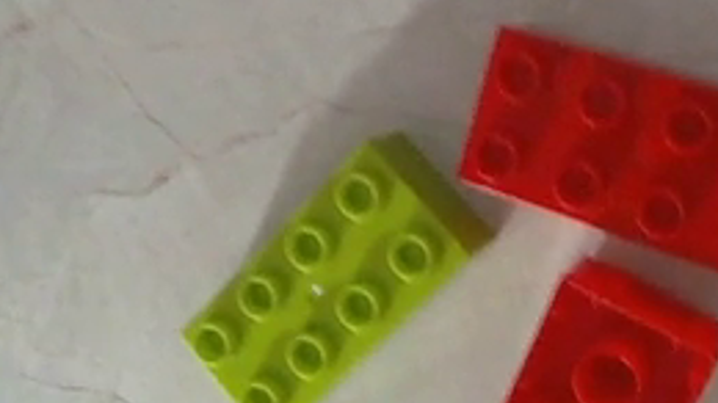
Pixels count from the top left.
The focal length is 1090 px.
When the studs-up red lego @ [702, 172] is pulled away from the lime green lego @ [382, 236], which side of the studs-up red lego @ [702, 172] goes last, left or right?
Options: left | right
left

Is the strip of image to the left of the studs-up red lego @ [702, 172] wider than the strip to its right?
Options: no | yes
yes

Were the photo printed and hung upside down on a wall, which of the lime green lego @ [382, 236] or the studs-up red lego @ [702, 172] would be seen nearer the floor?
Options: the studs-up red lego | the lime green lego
the studs-up red lego

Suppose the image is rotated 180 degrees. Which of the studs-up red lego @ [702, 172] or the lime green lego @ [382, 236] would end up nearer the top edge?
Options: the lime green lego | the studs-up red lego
the lime green lego

